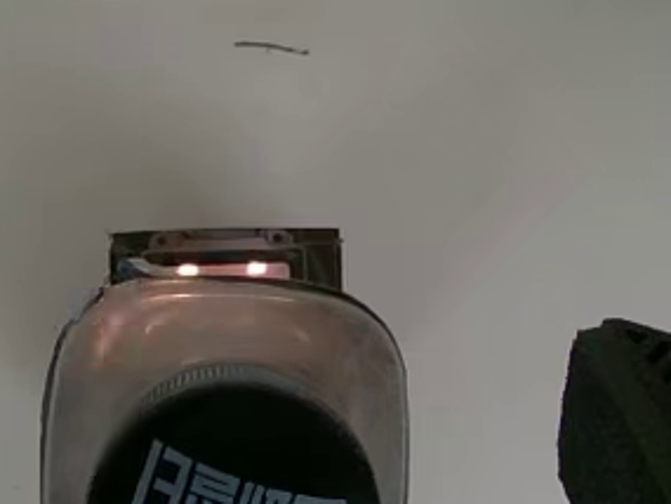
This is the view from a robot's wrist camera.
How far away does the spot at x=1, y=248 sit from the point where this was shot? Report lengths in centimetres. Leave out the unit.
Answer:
27.0
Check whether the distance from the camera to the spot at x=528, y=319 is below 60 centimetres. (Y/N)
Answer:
Y
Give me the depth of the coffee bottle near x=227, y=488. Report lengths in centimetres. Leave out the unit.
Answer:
11.1
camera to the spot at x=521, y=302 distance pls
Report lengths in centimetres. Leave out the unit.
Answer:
29.2
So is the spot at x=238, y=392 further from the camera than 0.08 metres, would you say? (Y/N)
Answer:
Y
